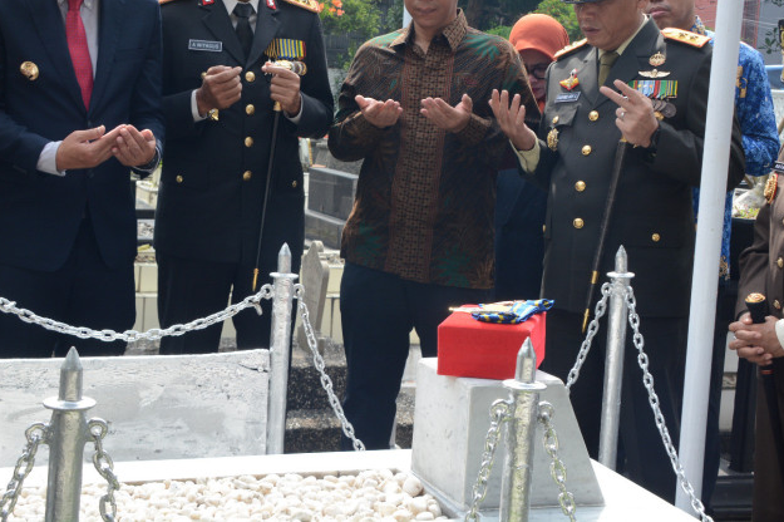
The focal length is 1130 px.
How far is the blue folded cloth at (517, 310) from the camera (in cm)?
342.8
